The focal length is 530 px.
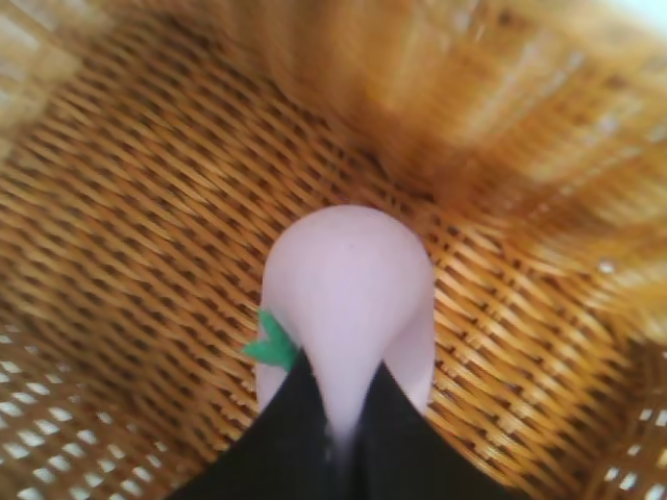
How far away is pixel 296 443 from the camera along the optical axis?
0.253 feet

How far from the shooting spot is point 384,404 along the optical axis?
0.089 m

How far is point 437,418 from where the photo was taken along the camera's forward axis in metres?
0.157

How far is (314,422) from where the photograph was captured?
3.27 inches

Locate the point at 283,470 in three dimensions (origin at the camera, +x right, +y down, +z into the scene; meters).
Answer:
(-0.007, 0.030, 0.070)

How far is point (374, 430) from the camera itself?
81 mm

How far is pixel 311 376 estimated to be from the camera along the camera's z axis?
98 millimetres

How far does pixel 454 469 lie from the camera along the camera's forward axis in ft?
0.235

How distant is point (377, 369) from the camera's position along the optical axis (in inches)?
3.99

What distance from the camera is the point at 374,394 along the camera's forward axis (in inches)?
3.64
